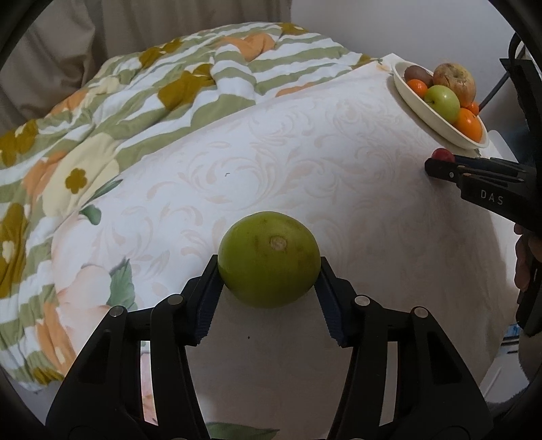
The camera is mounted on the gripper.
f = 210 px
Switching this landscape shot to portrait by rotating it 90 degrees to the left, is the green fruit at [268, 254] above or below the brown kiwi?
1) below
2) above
1
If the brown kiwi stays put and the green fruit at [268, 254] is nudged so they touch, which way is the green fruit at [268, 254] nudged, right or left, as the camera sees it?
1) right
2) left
1
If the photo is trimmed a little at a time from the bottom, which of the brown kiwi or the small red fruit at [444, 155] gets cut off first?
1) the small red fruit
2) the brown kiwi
1
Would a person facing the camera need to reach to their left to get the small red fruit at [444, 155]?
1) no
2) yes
2
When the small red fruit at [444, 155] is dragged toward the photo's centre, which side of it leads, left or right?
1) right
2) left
2
